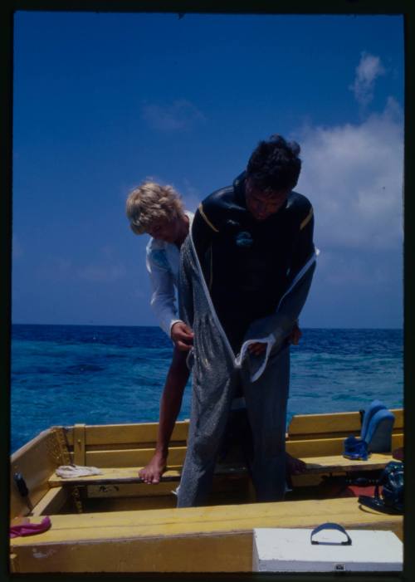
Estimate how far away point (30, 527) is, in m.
2.245
